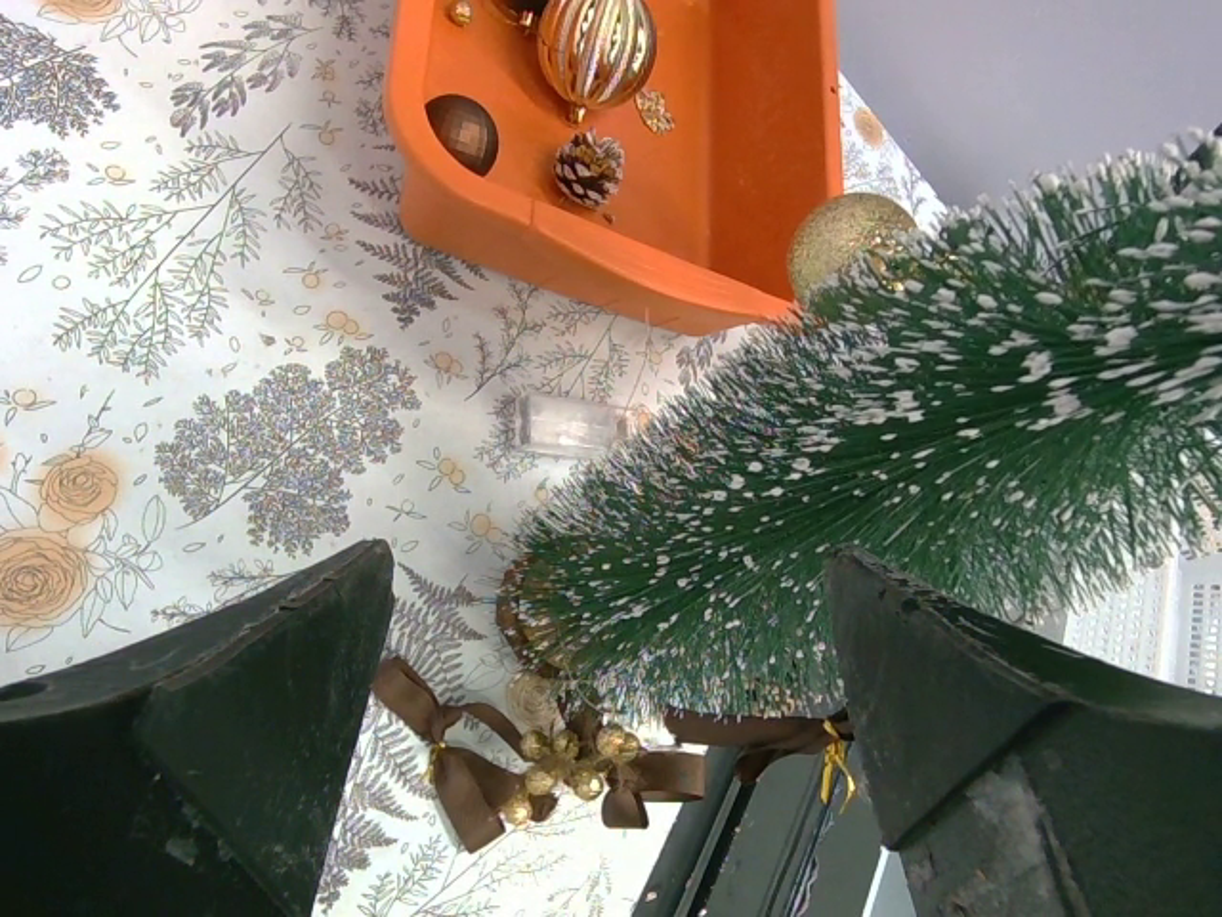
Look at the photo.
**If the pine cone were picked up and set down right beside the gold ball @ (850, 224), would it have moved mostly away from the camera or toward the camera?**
Toward the camera

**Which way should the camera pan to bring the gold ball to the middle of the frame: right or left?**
Right

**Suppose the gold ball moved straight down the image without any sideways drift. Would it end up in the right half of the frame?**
Yes

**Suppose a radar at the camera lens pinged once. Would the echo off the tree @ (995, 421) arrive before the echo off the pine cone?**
Yes

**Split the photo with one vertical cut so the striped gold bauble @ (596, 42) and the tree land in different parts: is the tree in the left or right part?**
Right

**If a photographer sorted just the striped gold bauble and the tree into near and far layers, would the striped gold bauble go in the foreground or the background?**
The background

